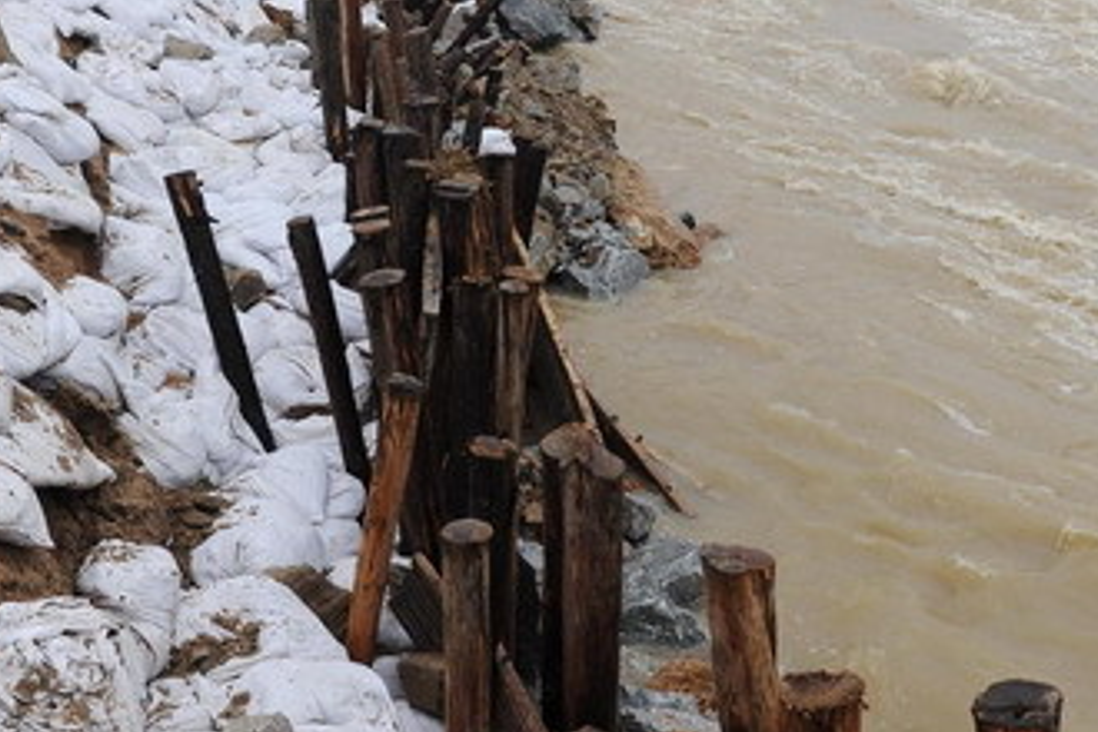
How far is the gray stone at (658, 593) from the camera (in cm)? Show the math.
Opposite edges: (663, 535), (663, 647)
True size ≈ 30.0 cm
Apparent size = 647 − 535 = 112 px
Focal length ≈ 1490 px
Distance from the camera = focal length × true size / apparent size = 1490 × 30.0 / 112 = 399.1 cm
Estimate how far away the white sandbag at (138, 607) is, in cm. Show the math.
Opposite edges: (85, 557), (170, 659)
True size ≈ 27.6 cm
Apparent size = √((170 − 85)² + (659 − 557)²) = 133 px
Distance from the camera = focal length × true size / apparent size = 1490 × 27.6 / 133 = 309.2 cm
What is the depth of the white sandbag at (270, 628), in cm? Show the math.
Opposite edges: (174, 647), (336, 637)
True size ≈ 34.1 cm
Apparent size = √((336 − 174)² + (647 − 637)²) = 162 px
Distance from the camera = focal length × true size / apparent size = 1490 × 34.1 / 162 = 313.6 cm
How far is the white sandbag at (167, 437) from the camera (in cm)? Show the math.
Opposite edges: (150, 395), (184, 487)
True size ≈ 24.8 cm
Apparent size = √((184 − 150)² + (487 − 395)²) = 98 px
Distance from the camera = focal length × true size / apparent size = 1490 × 24.8 / 98 = 377.1 cm
